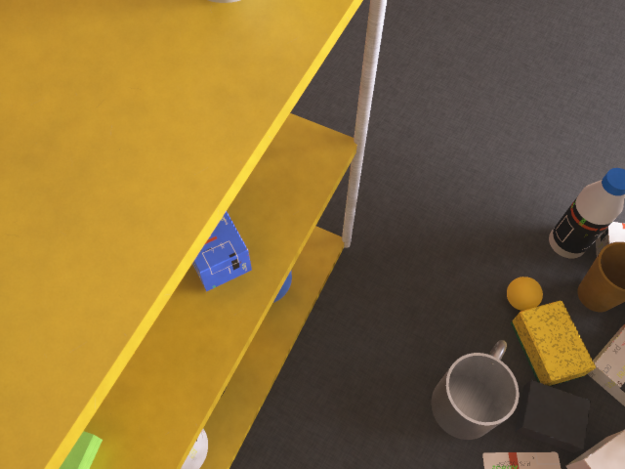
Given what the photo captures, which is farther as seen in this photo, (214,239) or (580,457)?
(580,457)

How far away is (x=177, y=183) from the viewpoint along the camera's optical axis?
1.055 ft

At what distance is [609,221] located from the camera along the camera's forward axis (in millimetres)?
709

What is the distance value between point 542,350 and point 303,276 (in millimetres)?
300

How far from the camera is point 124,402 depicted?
47.3cm

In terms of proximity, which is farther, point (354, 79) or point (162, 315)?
point (354, 79)

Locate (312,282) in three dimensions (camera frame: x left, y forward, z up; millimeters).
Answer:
(1, 756, -62)

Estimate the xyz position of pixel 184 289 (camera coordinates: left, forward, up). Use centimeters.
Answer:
(11.3, 52.0, -4.8)

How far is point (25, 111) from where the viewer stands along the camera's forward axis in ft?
1.13

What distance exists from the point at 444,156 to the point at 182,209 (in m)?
0.63

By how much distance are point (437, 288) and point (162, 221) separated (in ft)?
1.72

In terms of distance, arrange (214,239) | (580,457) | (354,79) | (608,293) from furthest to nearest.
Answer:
(354,79), (608,293), (580,457), (214,239)

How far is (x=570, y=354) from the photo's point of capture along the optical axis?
690 millimetres

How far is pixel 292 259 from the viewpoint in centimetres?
53.6

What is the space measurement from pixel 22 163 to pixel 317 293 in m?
0.47

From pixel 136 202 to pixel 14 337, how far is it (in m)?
0.09

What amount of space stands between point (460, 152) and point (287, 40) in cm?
55.3

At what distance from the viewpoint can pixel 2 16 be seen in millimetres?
381

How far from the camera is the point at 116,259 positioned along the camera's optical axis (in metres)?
0.30

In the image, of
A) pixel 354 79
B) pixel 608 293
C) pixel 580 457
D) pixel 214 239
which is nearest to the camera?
pixel 214 239

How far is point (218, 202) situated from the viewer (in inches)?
12.44

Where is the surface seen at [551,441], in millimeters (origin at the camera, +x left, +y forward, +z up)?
(-268, 666, -232)
